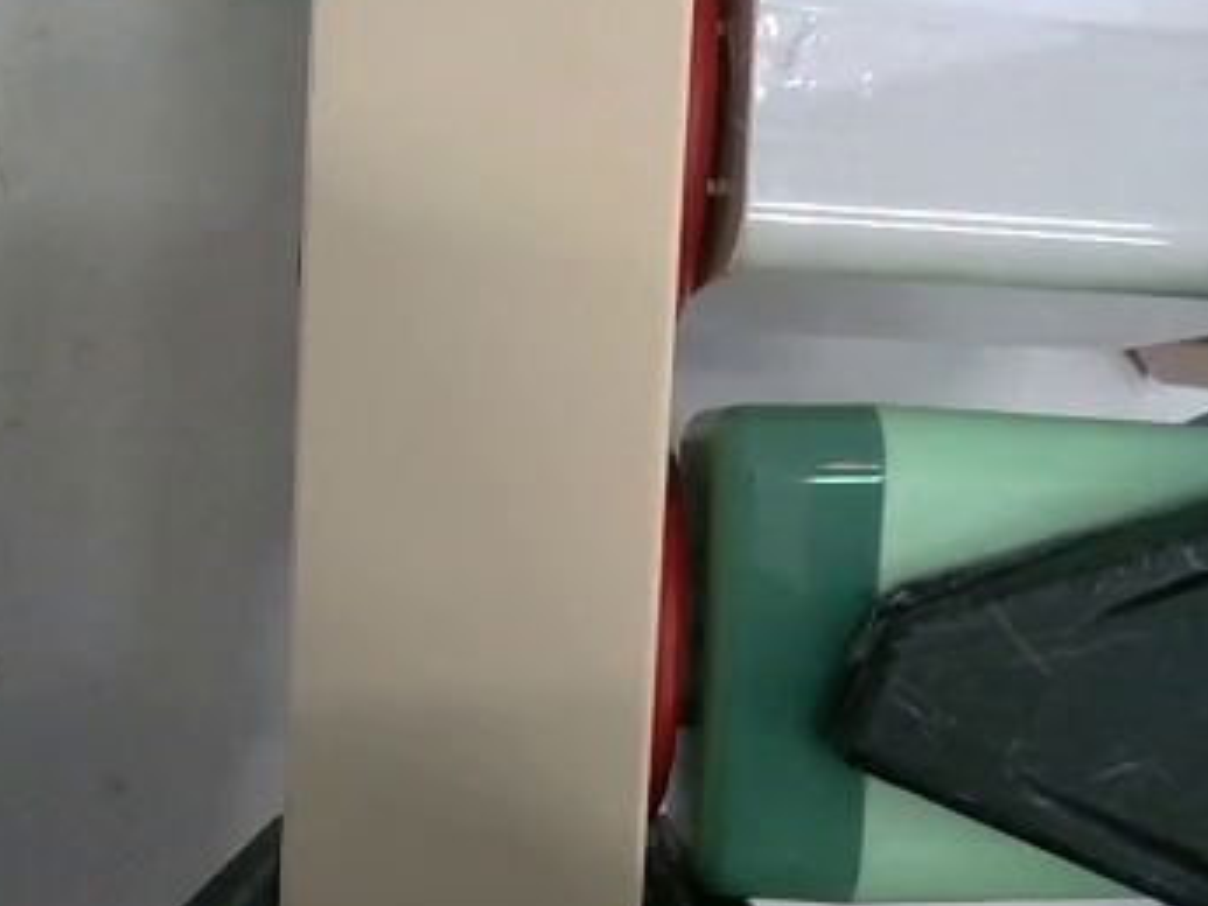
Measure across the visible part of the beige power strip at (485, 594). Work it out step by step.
Actual span ≈ 2.6 cm
Edges: (294, 585), (651, 602)
Span in pixels = sqrt((651 - 294)^2 + (602 - 585)^2) = 357 px
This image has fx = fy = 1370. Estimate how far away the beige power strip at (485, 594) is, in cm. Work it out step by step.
Depth = focal length * actual span / span in pixels = 1370 * 2.6 / 357 = 10.0 cm
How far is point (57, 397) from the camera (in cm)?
13.5
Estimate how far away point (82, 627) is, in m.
0.143
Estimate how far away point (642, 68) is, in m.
0.096
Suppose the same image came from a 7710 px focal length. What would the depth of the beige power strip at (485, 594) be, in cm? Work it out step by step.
Depth = focal length * actual span / span in pixels = 7710 * 2.6 / 357 = 56.2 cm
